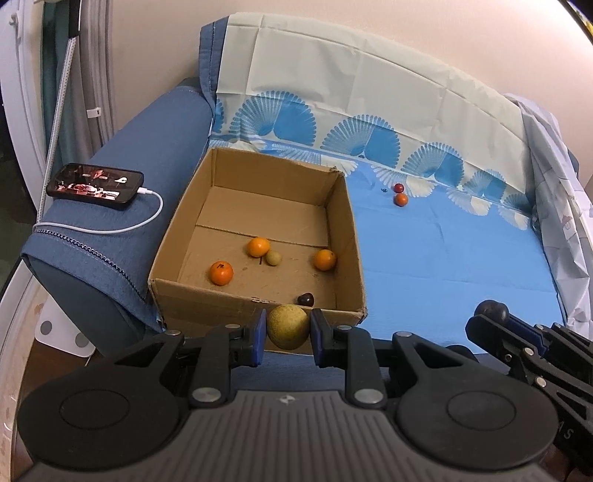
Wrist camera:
- In this picture, how far from the camera is the yellow-green round fruit at pixel 288,326, in m? Answer in JSON.
- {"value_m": 0.126}
- Which is nearer to the camera, would you say: the orange fruit at pixel 400,200 or the dark fruit at pixel 306,299? Answer in JSON.
- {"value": "dark fruit"}
- Say the depth of the blue sheet at pixel 445,259. I need it in m. Answer in JSON.
- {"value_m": 0.645}
- Need to know if the small pale fruit at pixel 274,258 is further from the camera than the phone at pixel 95,184. Answer in JSON.
- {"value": true}
- Depth estimate for the spot at 373,172, please. I need it in m. Answer in JSON.
- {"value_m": 0.838}
- Measure the phone at pixel 95,184 to the blue sheet at pixel 445,259, straight line. I need it in m. Answer in JSON.
- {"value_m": 0.781}
